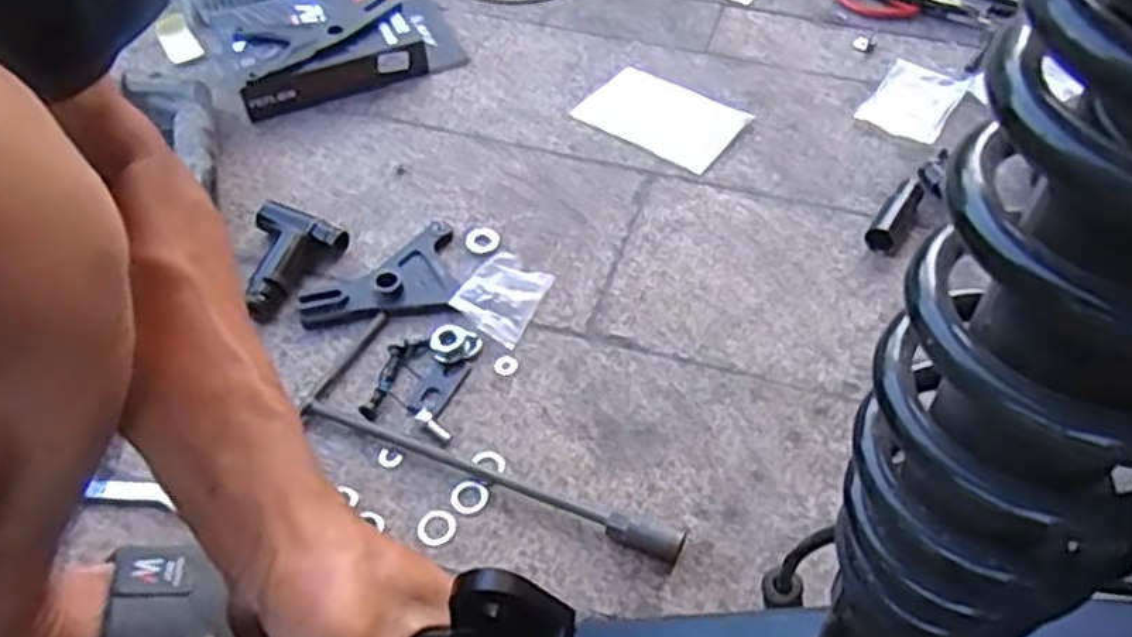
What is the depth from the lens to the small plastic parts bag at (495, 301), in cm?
68.7
